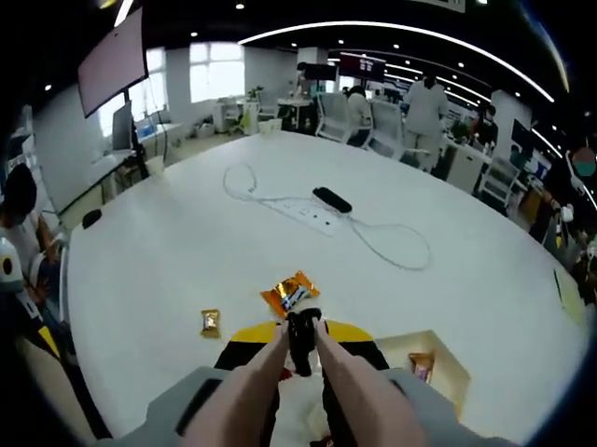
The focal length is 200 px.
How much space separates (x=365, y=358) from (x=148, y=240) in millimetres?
473

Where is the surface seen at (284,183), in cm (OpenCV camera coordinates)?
(-4.7, -13.2, 54.3)

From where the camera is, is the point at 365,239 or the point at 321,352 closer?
the point at 321,352

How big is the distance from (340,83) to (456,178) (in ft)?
10.86

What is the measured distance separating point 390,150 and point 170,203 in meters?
1.57

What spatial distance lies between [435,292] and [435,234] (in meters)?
0.18

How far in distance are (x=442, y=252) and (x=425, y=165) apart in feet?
4.59

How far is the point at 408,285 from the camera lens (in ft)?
0.98

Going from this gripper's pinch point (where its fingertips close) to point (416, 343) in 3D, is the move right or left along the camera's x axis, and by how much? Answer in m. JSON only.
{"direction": "right", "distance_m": 0.146}

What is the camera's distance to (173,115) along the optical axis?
319.7 cm

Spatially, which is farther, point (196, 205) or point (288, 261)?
point (196, 205)

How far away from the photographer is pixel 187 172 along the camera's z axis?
24.17 inches

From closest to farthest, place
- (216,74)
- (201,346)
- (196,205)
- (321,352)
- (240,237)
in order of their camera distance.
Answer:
(321,352)
(201,346)
(240,237)
(196,205)
(216,74)

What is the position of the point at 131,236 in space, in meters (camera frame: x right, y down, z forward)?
(-0.427, 0.013, 0.359)

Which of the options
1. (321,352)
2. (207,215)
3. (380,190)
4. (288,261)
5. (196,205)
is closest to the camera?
(321,352)

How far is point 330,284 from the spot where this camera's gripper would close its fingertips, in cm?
18.1

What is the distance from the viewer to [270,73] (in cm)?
423.9

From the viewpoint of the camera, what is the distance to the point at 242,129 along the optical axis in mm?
3729

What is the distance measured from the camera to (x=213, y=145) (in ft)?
10.82

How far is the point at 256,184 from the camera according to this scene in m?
0.53

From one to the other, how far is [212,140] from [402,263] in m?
4.44

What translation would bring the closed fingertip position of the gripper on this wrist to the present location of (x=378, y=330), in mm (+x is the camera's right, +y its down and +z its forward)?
(98, 87, 115)

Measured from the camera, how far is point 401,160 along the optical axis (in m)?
1.36

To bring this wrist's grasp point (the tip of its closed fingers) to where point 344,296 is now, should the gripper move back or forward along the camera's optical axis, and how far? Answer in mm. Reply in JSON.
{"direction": "forward", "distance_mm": 159}

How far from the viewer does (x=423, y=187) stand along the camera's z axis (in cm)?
59.0

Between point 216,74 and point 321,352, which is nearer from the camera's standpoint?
point 321,352

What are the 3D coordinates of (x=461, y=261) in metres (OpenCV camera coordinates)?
(0.363, 0.069, 0.339)
